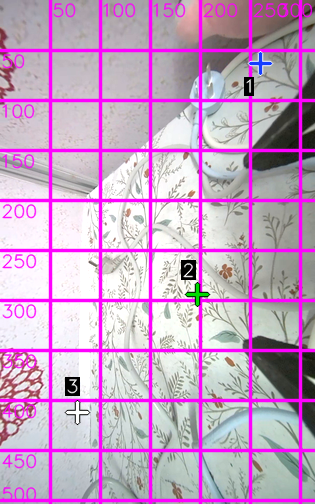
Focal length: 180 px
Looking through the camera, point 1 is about 17.9 centimetres away.
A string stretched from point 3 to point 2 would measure 43.0 centimetres.
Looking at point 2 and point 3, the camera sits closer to point 2.
